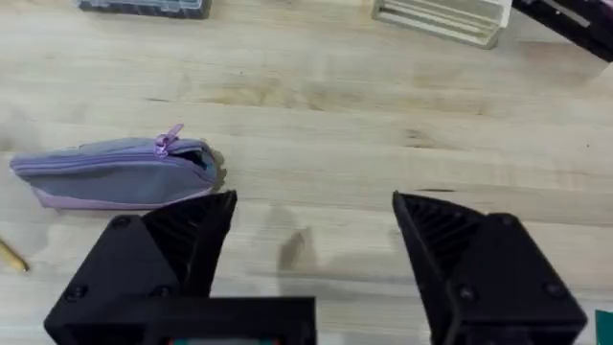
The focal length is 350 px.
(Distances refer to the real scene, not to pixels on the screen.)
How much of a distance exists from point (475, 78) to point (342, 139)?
0.722 feet

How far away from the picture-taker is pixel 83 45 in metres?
0.517

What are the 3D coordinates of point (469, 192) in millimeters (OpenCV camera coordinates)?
(212, 33, 466)

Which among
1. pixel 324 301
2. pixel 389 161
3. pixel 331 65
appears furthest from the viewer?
pixel 331 65

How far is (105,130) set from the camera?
18.96 inches

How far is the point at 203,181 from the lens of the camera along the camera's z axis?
42.1 cm

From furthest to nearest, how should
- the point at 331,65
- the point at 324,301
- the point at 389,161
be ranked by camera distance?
the point at 331,65, the point at 389,161, the point at 324,301

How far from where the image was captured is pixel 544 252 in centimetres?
44.6

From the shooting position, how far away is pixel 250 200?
1.505 feet

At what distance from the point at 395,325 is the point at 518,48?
440 millimetres

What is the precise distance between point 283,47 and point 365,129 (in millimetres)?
175

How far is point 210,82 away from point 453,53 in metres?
0.362

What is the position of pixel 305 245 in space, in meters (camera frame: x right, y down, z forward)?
(-0.007, 0.100, 0.445)

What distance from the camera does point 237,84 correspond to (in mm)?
503

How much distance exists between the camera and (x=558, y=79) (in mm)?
515

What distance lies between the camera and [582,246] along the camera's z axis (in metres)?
0.449

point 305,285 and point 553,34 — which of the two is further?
point 553,34

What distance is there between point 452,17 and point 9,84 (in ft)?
2.117

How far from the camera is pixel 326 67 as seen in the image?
514mm

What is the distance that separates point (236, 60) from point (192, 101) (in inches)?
3.42

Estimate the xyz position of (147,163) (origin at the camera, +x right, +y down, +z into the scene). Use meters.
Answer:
(-0.174, -0.004, 0.374)

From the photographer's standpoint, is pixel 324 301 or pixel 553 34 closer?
pixel 324 301

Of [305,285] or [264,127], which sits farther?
[264,127]
